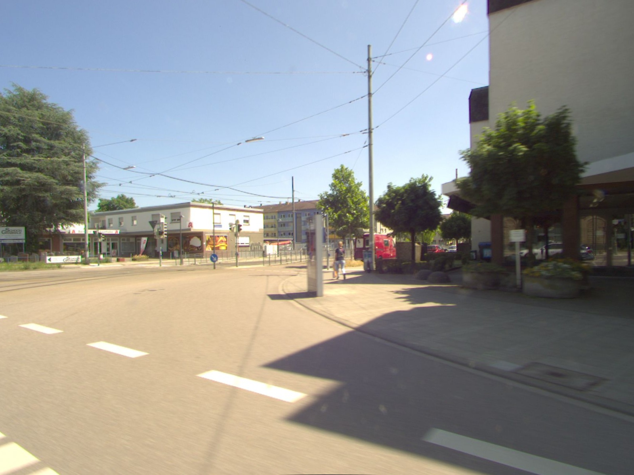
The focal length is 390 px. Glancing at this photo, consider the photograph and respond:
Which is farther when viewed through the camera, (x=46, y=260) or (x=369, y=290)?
(x=46, y=260)

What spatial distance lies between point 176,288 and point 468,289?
10.4 meters

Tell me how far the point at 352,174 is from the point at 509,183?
19.3 metres

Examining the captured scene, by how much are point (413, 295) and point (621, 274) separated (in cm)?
811

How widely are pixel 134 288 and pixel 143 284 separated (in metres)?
1.64

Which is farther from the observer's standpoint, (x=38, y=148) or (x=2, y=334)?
(x=38, y=148)

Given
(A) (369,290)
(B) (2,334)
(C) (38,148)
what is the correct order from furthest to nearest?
(C) (38,148) → (A) (369,290) → (B) (2,334)

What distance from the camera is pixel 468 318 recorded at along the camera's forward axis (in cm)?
749

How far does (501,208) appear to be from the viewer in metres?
10.00

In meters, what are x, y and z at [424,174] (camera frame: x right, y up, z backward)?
(12.16, 6.80, -43.74)

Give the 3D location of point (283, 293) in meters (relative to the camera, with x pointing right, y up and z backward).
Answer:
(-1.12, -1.81, -13.04)

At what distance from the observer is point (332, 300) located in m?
10.7

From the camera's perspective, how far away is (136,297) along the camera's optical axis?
12.3 m

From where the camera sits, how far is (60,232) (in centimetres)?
4470

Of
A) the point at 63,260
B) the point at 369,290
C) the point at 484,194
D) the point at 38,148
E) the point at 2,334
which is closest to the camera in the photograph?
the point at 2,334

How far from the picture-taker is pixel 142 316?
8.91 meters

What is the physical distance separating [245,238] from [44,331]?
5163 cm

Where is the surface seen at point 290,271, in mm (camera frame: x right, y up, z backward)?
(-1664, -2076, -24436)

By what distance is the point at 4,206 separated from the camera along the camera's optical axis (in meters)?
43.9

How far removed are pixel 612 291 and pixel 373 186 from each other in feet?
42.8

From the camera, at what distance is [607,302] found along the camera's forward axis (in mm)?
8342

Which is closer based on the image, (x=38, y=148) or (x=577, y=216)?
(x=577, y=216)

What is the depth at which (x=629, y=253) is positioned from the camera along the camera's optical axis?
605 inches
